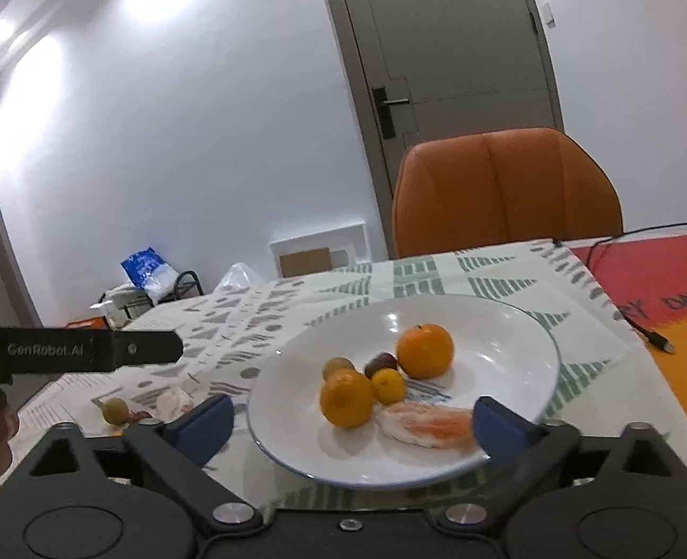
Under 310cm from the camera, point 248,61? yes
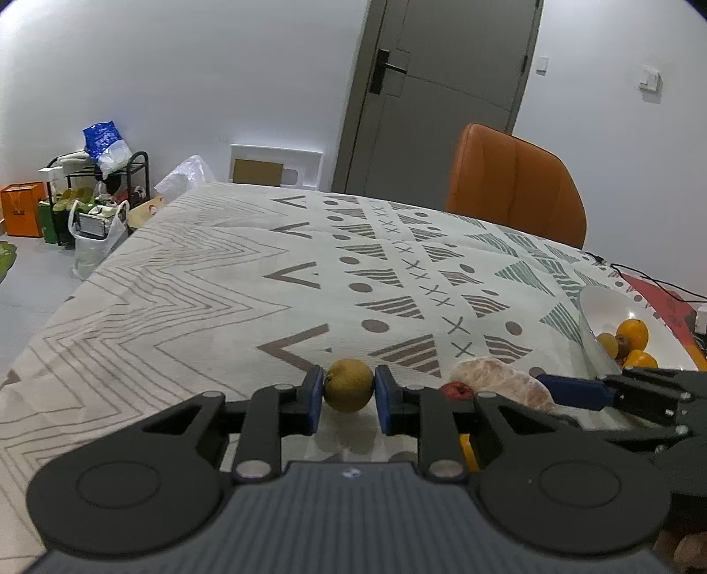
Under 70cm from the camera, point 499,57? no
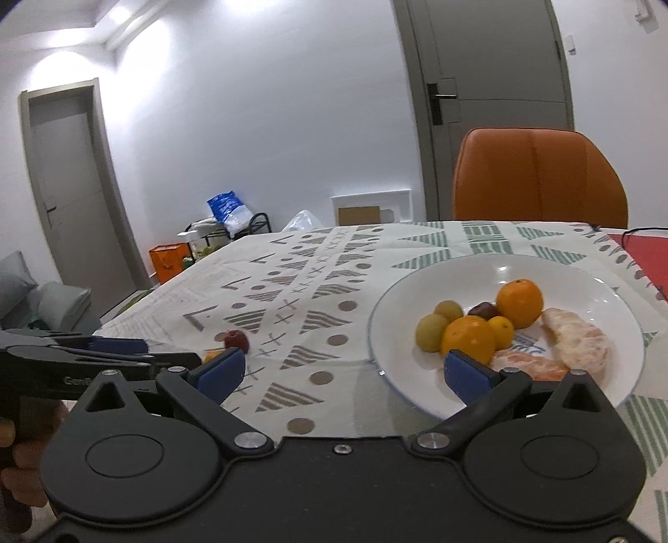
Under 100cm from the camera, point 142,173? no
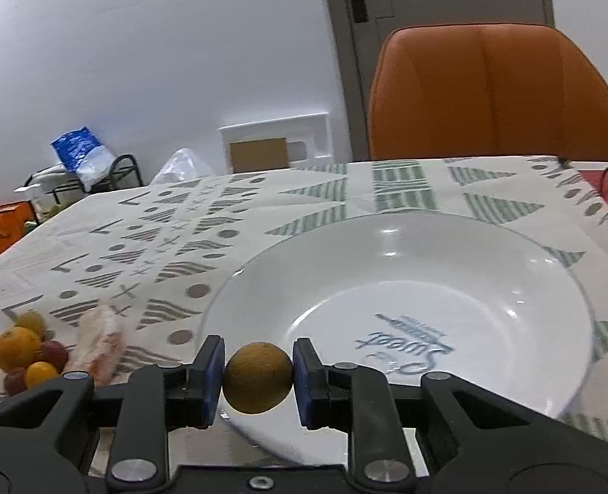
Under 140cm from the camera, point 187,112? no
